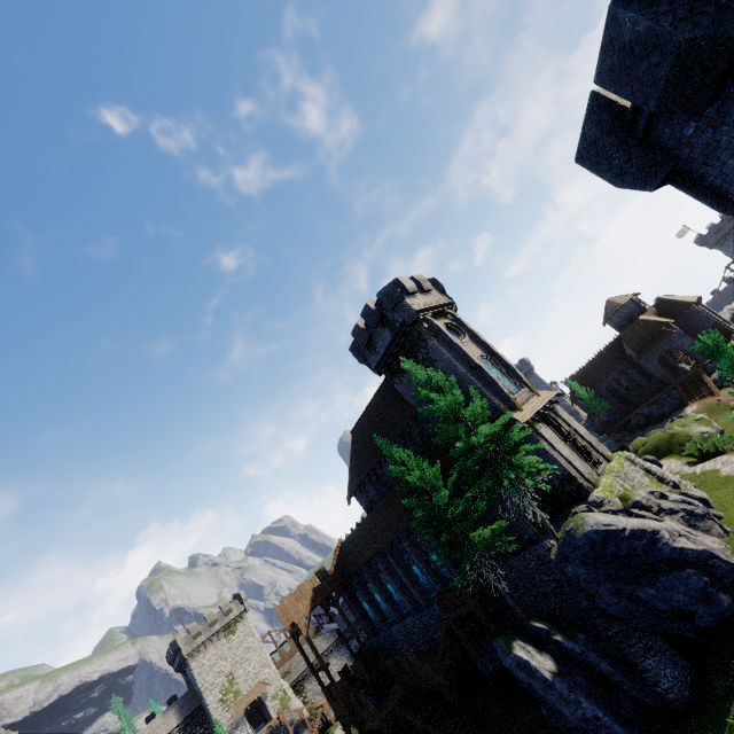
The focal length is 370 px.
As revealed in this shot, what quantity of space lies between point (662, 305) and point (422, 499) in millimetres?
50509

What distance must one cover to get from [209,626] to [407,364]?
2322 inches

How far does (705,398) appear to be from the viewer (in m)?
42.7

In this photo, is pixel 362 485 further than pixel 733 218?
No

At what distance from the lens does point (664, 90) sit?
18.6 ft

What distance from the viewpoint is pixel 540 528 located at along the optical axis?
23000 mm

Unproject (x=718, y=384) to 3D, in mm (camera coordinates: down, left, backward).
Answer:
(2059, -40707, -42500)

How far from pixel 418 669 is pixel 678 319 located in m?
53.5

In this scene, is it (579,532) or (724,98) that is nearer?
(724,98)

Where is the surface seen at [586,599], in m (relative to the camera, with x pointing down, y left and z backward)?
(12.06, -11.41, -19.06)

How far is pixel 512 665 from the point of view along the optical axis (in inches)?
766

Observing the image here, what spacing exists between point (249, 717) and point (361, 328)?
220 feet

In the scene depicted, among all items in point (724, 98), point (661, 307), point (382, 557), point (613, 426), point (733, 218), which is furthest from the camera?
point (733, 218)

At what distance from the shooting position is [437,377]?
72.3 feet

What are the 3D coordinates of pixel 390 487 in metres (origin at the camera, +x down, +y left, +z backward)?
(11.18, -2.17, -33.91)

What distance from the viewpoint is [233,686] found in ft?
177

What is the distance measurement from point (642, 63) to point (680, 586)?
20.8 m

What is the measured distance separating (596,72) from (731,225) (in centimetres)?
8877

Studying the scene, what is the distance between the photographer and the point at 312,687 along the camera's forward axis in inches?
2315

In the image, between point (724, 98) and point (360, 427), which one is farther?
point (360, 427)

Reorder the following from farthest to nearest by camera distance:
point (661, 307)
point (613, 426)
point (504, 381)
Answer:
point (613, 426), point (661, 307), point (504, 381)

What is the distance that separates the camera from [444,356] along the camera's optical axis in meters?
27.5

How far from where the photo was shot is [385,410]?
115 feet
